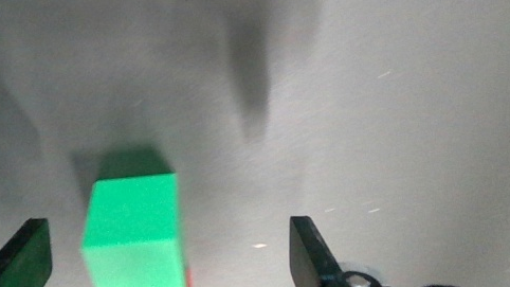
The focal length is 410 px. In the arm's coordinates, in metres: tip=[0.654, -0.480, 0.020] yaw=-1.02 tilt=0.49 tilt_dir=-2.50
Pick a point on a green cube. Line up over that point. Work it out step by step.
Green cube: at (133, 238)
Going straight down, the gripper lands at: (171, 244)
Error right in the image ≈ -0.011 m
Error up in the image ≈ 0.023 m
Image right, in the arm's axes = (cos(yaw), sin(yaw)) = (cos(-1.02), sin(-1.02)) = (0.523, -0.852)
Image up, in the arm's axes = (-sin(yaw), cos(yaw)) = (0.852, 0.523)
Move = error right × image right + error up × image up = -0.011 × (0.523, -0.852) + 0.023 × (0.852, 0.523) = (0.014, 0.021) m
New position = tip + move = (0.654, -0.480) + (0.014, 0.021) = (0.668, -0.459) m
Distance to move = √(0.014² + 0.021²) = 0.025 m
Lined up before moving (within 0.02 m)? 0.025 ≥ 0.02, so no
